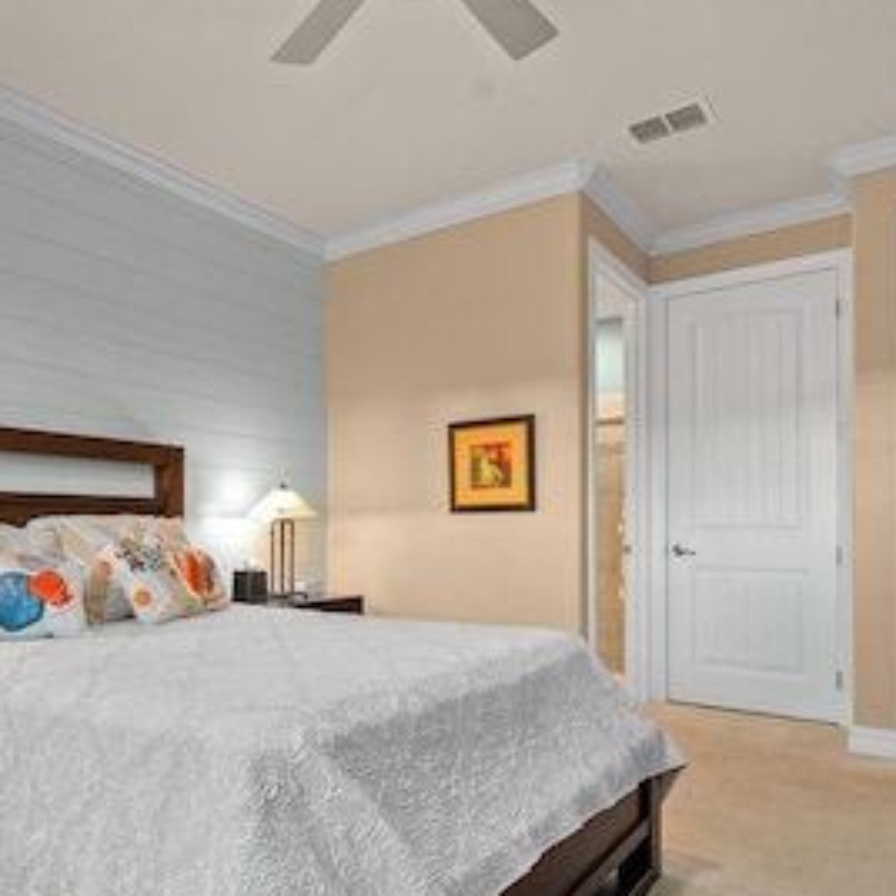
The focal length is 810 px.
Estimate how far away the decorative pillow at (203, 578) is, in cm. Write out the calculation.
Edge pixels: (182, 544), (222, 608)
Real span ≈ 29.7 cm
Apparent span = √((222 − 182)² + (608 − 544)²) = 75 px
Distance from the camera = focal length × real span / apparent span = 810 × 29.7 / 75 = 320.8 cm
